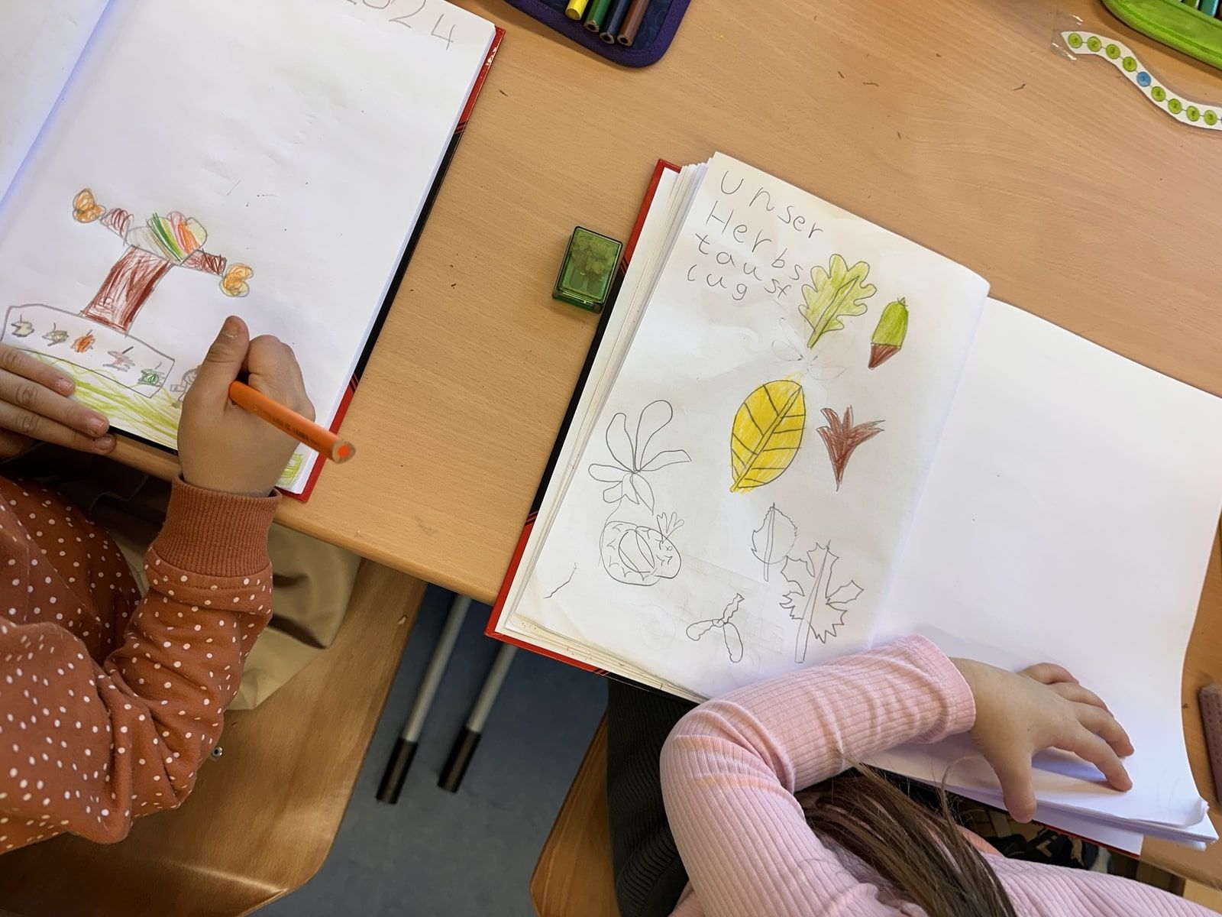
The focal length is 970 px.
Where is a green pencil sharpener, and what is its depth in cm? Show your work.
Pixel: (588, 270)
Edge pixels: (577, 305), (598, 234)
Size in pixels = √((598 − 577)² + (305 − 234)²) = 74 px
Real size ≈ 4.3 cm
Depth = focal length × real size ÷ size in pixels = 970 × 4.3 ÷ 74 = 56.4 cm
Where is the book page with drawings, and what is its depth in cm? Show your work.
Pixel: (757, 440)
Edge pixels: (647, 668), (863, 220)
Size in pixels = √((863 − 647)² + (668 − 220)²) = 497 px
Real size ≈ 30.1 cm
Depth = focal length × real size ÷ size in pixels = 970 × 30.1 ÷ 497 = 58.7 cm
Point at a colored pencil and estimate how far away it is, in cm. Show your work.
Pixel: (292, 423)
Edge pixels: (230, 388), (351, 456)
Size in pixels = √((351 − 230)² + (456 − 388)²) = 139 px
Real size ≈ 6.7 cm
Depth = focal length × real size ÷ size in pixels = 970 × 6.7 ÷ 139 = 46.8 cm
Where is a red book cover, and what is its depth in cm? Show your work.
Pixel: (565, 431)
Edge pixels: (513, 643), (660, 159)
Size in pixels = √((660 − 513)² + (643 − 159)²) = 506 px
Real size ≈ 28.7 cm
Depth = focal length × real size ÷ size in pixels = 970 × 28.7 ÷ 506 = 55.0 cm
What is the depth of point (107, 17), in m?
0.55
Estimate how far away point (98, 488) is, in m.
0.63
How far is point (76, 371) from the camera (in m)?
0.52
